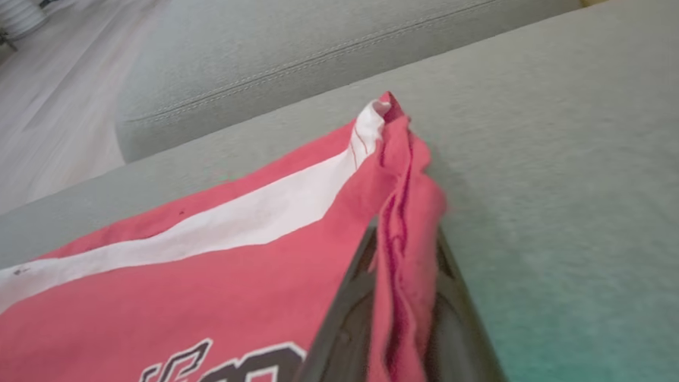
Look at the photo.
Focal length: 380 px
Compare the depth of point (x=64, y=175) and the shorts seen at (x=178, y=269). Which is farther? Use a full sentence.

Ranking point (x=64, y=175) and the shorts seen at (x=178, y=269) by depth, the farther comes out as point (x=64, y=175).

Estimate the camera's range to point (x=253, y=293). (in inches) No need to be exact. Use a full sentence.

Point (x=253, y=293) sits 5 inches from the camera.

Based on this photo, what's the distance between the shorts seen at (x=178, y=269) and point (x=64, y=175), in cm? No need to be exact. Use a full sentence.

The distance separating the shorts seen at (x=178, y=269) and point (x=64, y=175) is roughly 121 centimetres.

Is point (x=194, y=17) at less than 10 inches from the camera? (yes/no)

no

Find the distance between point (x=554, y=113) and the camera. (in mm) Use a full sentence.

The depth of point (x=554, y=113) is 171 millimetres.

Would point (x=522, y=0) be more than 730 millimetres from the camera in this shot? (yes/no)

no

